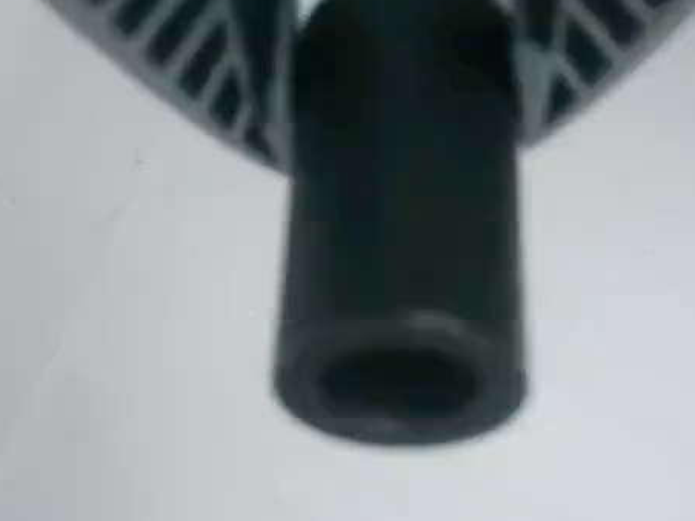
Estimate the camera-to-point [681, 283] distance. 315 millimeters
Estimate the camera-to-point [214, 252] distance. 288 millimeters
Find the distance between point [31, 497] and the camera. 279 millimeters
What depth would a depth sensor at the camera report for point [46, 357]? 280 millimeters
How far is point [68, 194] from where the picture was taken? 280 millimeters
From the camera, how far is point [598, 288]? 310 millimeters
